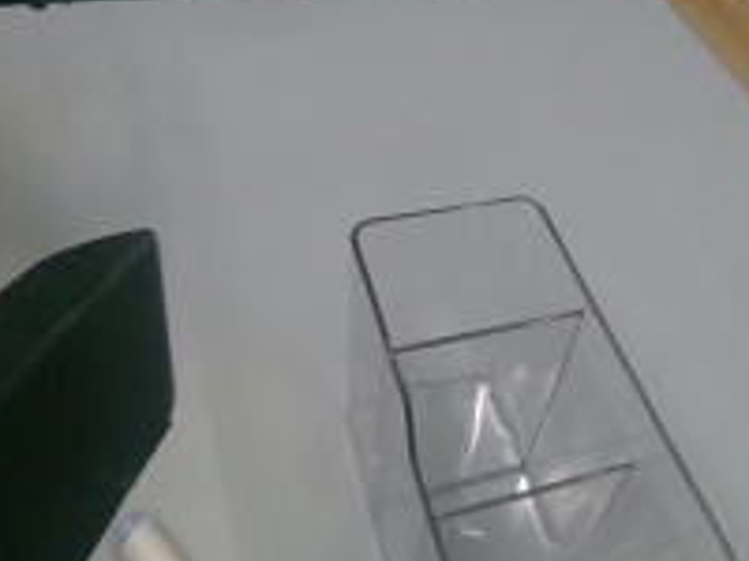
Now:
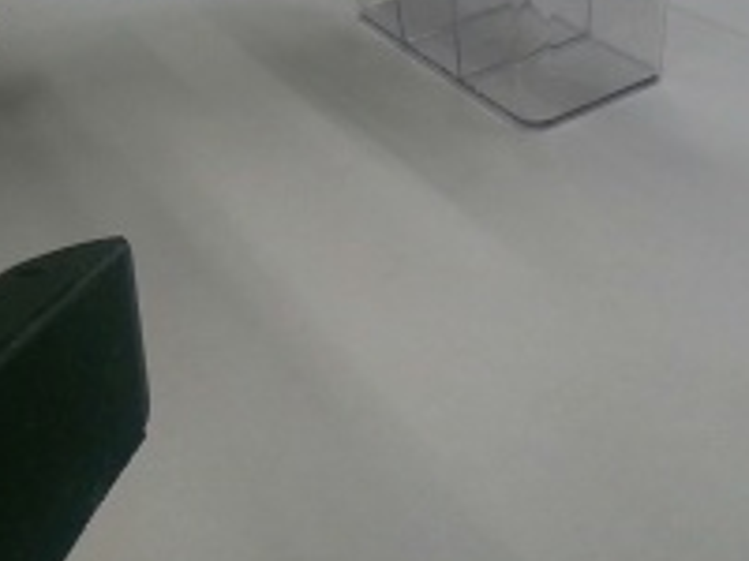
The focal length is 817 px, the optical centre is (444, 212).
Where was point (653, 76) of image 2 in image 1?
out of view
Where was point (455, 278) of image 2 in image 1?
out of view
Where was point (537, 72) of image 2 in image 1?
out of view
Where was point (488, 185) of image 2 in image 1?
out of view
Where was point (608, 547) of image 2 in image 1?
out of view
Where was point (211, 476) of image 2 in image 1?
out of view
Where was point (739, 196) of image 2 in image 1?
out of view
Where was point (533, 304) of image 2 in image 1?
out of view
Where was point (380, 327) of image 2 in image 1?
out of view
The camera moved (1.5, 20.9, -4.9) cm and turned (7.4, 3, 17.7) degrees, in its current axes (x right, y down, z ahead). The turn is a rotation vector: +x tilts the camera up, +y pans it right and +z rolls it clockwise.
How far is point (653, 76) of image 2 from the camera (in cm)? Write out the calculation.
Match in image 1: out of view, so can't triangulate
Depth by eye: about 28.3 cm
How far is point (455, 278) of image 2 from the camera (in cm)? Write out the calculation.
Match in image 1: out of view, so can't triangulate
Depth by eye: about 20.9 cm
